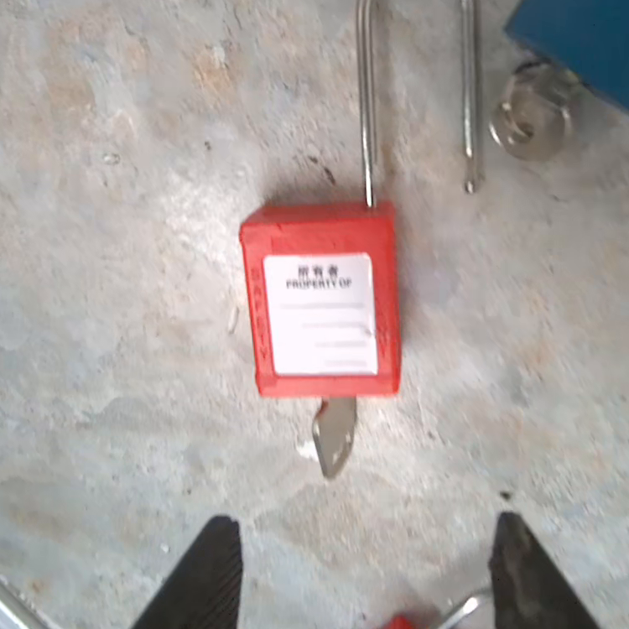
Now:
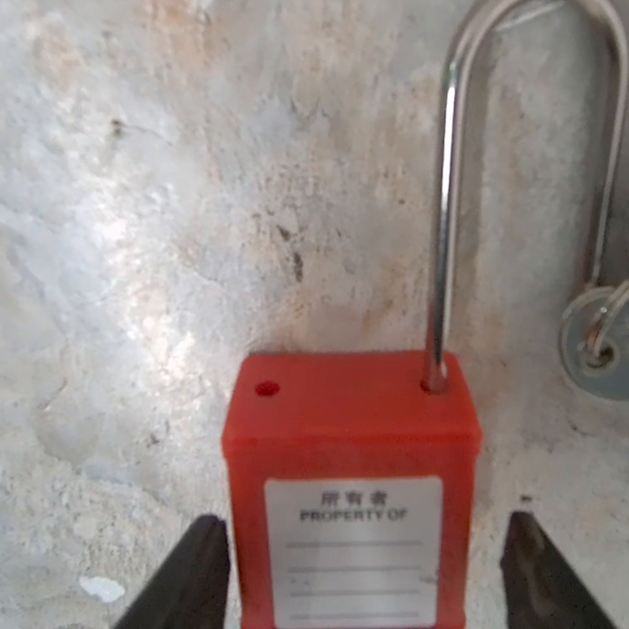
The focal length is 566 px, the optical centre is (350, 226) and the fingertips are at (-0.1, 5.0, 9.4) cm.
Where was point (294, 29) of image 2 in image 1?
[268, 46]
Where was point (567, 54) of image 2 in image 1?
out of view
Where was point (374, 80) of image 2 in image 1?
[320, 49]
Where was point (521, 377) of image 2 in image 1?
[499, 181]
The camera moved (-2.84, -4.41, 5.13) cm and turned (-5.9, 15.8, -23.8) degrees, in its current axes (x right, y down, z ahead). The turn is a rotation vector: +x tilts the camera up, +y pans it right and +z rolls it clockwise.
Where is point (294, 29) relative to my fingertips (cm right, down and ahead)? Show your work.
Same point in image 1: (268, 46)
Lens distortion: small
Corrected for the turn = (268, 46) rotated by (5.9, -15.8, 23.8) degrees = (200, -87)
Disparity in y = -87 - 29 = -116 px
Pixels from centre = -87 - 226 = -313 px
Depth = (focal length × move down - pixels from centre × move ahead) / disparity = (566 × (-4.41) - (-313) × 5.13) / (-116) = (-2496.06 - (-1605.69)) / (-116) = -890.37 / (-116) = 7.7 cm
Right of the camera ≈ -0.8 cm
Down from the camera ≈ -2.5 cm
From the fingertips = (right, down, depth) - fingertips = (-0.8, -2.5, 7.7) - (-0.1, 5.0, 9.4) = (-0.7, -7.5, -1.7) cm
Is that point where the fingertips would close? no
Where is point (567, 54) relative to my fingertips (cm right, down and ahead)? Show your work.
Same point in image 1: out of view, so can't triangulate
Depth by eye ≈ 8.4 cm
Right of the camera ≈ 3.2 cm
Down from the camera ≈ -2.4 cm
From the fingertips = (right, down, depth) - fingertips = (3.2, -2.4, 8.4) - (-0.1, 5.0, 9.4) = (3.3, -7.4, -1.0) cm
Is that point where the fingertips would close? no
